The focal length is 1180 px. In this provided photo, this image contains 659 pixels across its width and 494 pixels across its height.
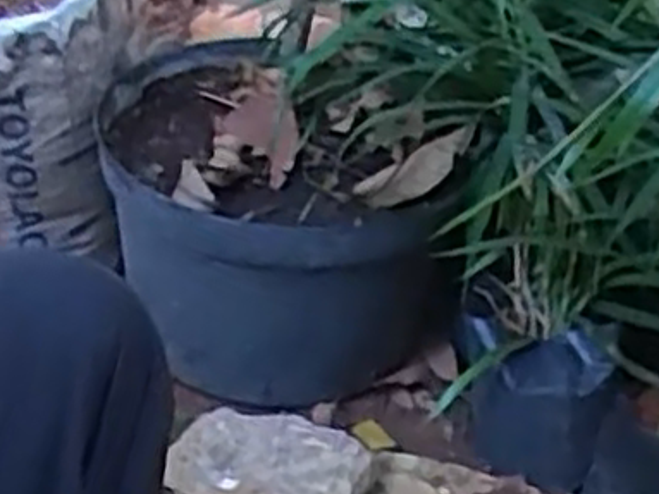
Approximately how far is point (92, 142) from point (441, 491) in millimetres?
414

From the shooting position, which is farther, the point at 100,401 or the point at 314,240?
the point at 314,240

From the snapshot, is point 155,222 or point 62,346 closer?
point 62,346

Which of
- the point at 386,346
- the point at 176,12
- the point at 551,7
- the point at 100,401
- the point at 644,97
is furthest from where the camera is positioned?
the point at 176,12

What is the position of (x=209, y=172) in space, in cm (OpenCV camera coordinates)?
(-10.0, -6.2, 97.8)

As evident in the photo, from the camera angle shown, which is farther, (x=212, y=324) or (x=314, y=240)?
(x=212, y=324)

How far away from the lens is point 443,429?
102.6cm

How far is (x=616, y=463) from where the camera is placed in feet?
2.969

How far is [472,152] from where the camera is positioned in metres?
0.967

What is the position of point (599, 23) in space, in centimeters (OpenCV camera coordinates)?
(19.1, -15.9, 84.1)

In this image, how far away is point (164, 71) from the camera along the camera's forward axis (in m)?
1.085

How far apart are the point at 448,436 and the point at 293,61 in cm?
34.6

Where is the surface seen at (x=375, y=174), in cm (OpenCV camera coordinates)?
(3.9, -6.1, 99.8)

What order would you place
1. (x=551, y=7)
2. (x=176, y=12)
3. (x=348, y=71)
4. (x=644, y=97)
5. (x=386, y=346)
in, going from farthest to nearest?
(x=176, y=12) → (x=386, y=346) → (x=348, y=71) → (x=551, y=7) → (x=644, y=97)

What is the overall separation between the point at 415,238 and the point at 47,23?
1.107 ft

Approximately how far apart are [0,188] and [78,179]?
0.067 m

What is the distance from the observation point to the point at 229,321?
3.178ft

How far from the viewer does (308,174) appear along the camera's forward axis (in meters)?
1.033

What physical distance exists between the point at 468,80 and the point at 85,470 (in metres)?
0.539

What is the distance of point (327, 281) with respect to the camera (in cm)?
92.8

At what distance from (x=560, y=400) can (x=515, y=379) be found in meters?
0.041

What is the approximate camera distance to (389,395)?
3.497ft

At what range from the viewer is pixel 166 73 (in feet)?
3.566
